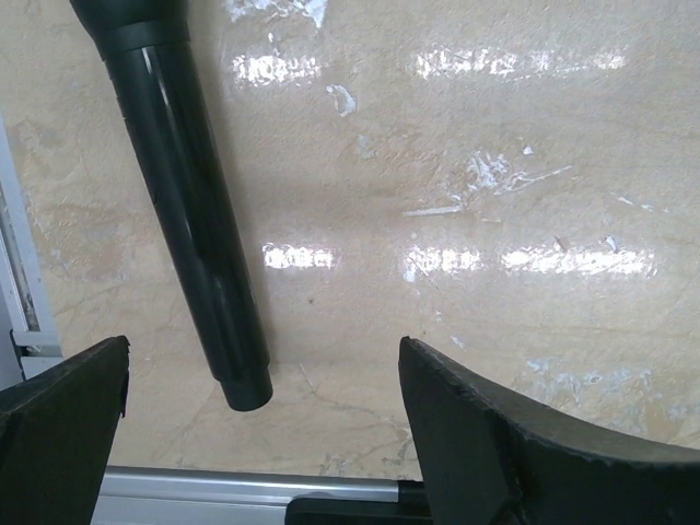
How far is the black microphone from the end effector fingertips? I need it in metres. Answer in a sentence. Distance from the claw tips to the black microphone is estimated at 0.123 m.
